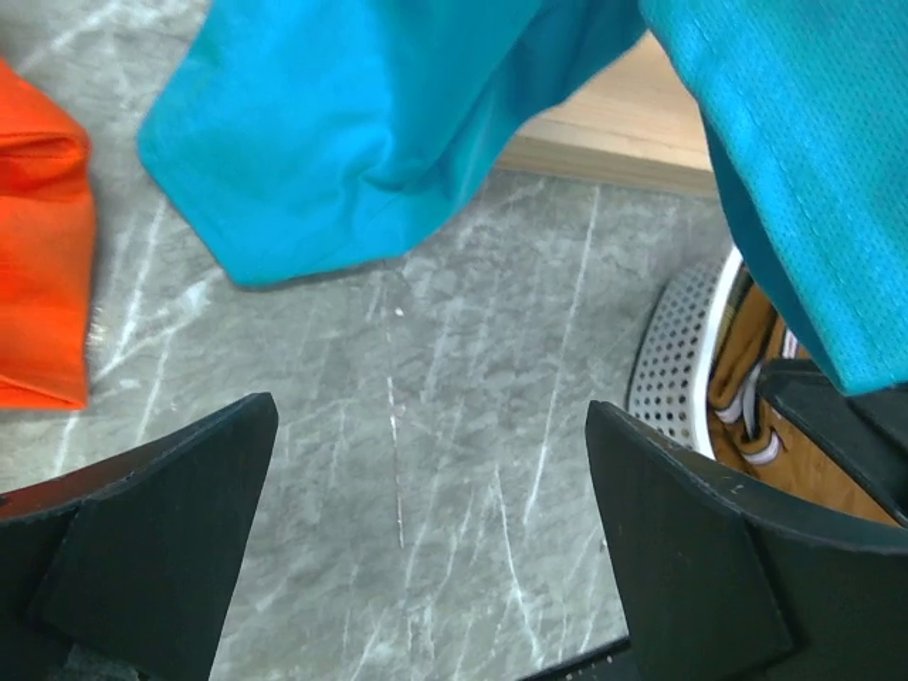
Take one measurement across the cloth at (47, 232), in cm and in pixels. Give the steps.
Real size ≈ 12.7 cm
Endpoints: (47, 98), (47, 407)
Size in pixels = 407 - 98 = 309 px
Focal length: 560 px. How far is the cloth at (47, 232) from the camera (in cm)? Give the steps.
Distance from the camera = focal length · real size / size in pixels = 560 · 12.7 / 309 = 23.0 cm
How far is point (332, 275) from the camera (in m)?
0.340
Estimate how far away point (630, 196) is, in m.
0.491
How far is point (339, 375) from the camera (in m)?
0.336
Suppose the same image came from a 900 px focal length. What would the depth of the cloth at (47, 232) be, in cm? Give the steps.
Distance from the camera = focal length · real size / size in pixels = 900 · 12.7 / 309 = 37.0 cm
